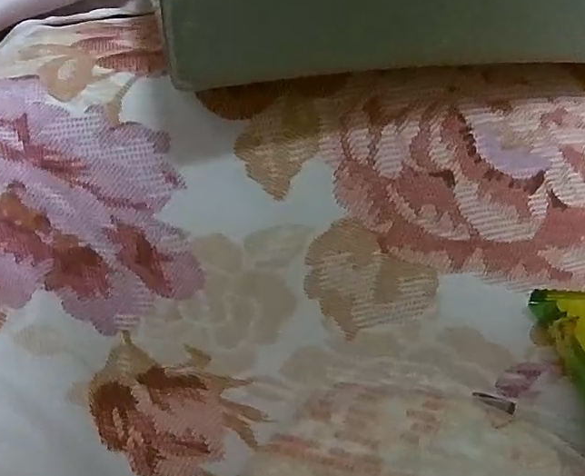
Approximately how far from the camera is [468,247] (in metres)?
0.223

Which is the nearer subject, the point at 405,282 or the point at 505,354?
the point at 505,354

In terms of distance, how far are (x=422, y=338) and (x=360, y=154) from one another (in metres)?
0.066

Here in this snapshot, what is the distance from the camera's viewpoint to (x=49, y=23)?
0.306 metres

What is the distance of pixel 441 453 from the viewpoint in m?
0.135

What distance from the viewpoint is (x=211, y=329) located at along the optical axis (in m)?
0.201

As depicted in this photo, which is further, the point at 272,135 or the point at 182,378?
the point at 272,135

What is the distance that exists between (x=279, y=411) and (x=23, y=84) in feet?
0.468

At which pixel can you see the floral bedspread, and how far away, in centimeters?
(473, 178), 23.1 centimeters

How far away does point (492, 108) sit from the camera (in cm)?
23.2

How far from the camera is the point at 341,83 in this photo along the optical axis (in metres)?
0.225

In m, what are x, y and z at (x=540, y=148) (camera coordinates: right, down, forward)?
(0.089, -0.034, 0.236)

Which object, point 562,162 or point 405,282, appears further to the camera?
point 562,162

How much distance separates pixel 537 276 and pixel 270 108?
0.105 metres

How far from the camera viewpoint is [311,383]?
182 mm

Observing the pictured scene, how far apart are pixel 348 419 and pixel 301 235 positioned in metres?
0.083

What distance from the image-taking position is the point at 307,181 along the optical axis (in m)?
0.224

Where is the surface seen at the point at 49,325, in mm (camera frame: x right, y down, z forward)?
(-67, 22, 177)
